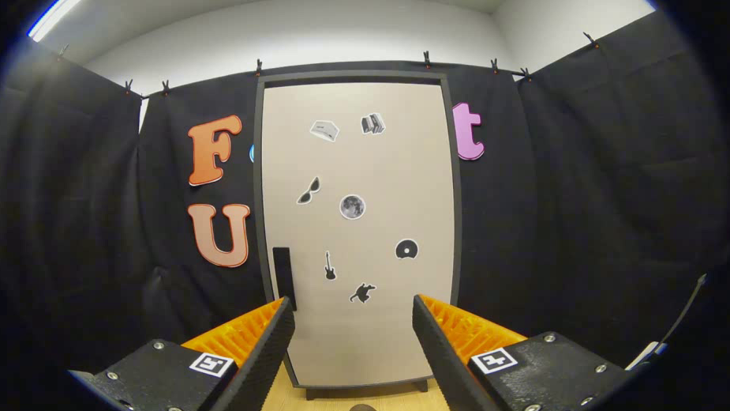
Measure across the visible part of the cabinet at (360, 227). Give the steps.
Physical size ~ 35.6 cm
Edges: (258, 233), (456, 223)
Apparent size = sqrt((456 - 258)**2 + (233 - 223)**2) = 198 px
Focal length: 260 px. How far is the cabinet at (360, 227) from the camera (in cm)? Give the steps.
Distance = focal length * physical size / apparent size = 260 * 35.6 / 198 = 46.7 cm
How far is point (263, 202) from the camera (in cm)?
42.5
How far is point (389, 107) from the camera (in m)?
0.447
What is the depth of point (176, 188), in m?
1.061
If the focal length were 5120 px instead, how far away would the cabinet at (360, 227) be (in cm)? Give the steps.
Distance = focal length * physical size / apparent size = 5120 * 35.6 / 198 = 920.6 cm
